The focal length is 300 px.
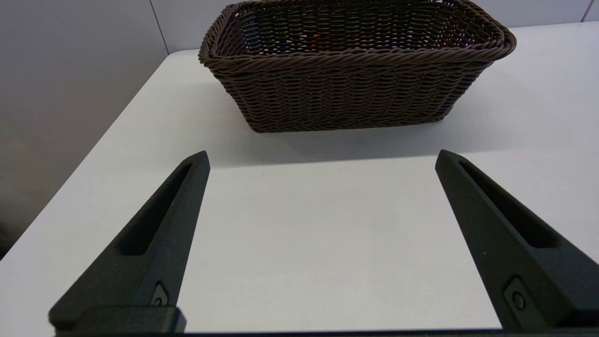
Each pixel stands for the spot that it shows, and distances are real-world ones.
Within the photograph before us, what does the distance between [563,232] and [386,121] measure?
0.186 meters

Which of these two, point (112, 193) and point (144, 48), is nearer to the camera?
point (112, 193)

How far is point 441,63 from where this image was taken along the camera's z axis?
0.268 metres

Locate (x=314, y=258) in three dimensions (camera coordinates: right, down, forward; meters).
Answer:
(0.008, 0.064, 0.226)

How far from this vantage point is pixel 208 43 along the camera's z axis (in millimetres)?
300

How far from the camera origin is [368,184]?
0.280 meters

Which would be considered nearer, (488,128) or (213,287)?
(213,287)

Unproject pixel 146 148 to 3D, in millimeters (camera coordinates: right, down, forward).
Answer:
(-183, -28, 349)

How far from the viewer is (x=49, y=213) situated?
0.916ft

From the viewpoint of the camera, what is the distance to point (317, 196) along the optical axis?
274mm

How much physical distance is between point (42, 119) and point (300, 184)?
2.352 ft

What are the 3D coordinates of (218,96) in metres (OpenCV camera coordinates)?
(-0.123, -0.110, 0.436)

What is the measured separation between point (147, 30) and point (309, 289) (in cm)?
58.0

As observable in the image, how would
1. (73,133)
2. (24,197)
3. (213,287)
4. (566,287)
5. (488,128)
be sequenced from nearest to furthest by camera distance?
(566,287)
(213,287)
(488,128)
(73,133)
(24,197)

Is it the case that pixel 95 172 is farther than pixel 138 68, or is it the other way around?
pixel 138 68

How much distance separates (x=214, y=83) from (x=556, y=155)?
445mm

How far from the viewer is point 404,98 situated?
0.309 metres

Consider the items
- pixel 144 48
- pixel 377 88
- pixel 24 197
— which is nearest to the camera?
pixel 377 88

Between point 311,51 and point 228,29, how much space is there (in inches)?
4.93

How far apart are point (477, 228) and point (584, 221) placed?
22.1 centimetres

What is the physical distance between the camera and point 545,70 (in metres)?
0.435

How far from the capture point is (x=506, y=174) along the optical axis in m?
0.279

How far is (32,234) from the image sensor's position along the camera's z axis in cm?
26.1
